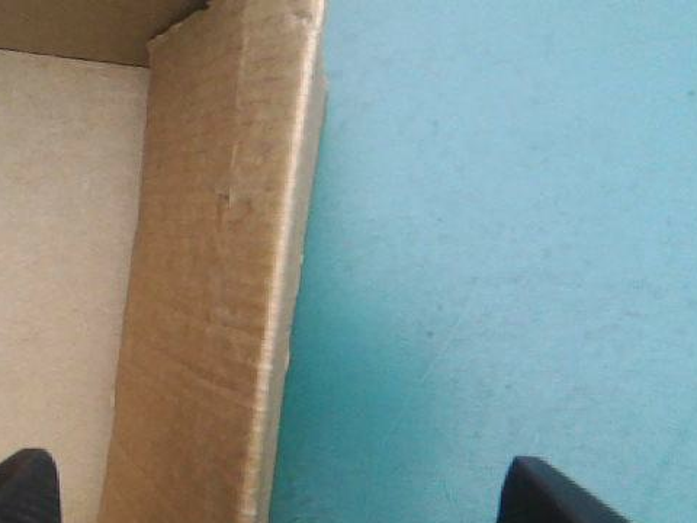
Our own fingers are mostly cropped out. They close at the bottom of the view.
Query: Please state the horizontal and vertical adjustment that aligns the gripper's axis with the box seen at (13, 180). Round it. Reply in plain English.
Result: 9 centimeters to the left and 3 centimeters up in the end effector's frame.
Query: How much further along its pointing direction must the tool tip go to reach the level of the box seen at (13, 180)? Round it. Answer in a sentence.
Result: The box seen at (13, 180) is 15 centimeters ahead.
